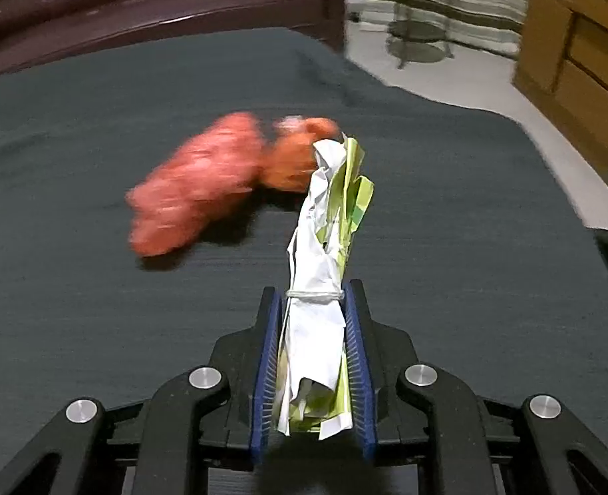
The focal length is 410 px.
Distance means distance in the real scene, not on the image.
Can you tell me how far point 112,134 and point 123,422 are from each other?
0.813ft

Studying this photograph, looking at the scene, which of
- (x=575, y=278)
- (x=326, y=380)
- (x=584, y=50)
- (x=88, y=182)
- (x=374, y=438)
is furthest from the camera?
(x=584, y=50)

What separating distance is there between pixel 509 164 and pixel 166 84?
0.971ft

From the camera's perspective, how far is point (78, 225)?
20.5 centimetres

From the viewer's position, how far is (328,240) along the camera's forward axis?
0.120 m

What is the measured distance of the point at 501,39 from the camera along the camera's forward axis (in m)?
1.600

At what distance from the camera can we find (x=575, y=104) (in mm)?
1102

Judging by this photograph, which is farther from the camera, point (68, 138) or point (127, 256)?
point (68, 138)

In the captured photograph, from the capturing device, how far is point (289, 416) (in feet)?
0.321

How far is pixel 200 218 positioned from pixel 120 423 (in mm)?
128

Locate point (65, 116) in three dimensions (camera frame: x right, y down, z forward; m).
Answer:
(-0.214, -0.110, 0.305)

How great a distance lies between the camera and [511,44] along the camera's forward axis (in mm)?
1591

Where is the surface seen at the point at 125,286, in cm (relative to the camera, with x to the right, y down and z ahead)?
(-8.4, 2.0, 17.9)

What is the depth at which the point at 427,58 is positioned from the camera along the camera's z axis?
1.609 metres

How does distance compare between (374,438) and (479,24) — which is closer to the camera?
(374,438)

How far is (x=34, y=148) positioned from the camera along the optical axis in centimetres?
25.9

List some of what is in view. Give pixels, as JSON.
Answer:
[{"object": "band", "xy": [315, 296]}]

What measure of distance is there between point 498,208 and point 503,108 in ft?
4.540
